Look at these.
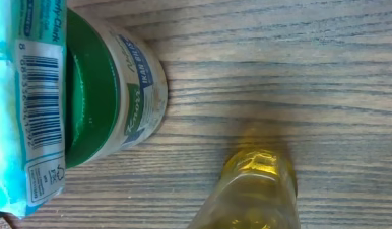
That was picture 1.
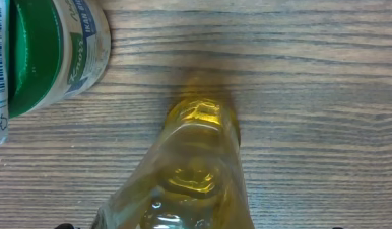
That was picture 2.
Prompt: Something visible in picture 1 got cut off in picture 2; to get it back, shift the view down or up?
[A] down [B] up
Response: [B]

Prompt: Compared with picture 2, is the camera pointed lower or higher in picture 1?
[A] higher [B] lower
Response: [A]

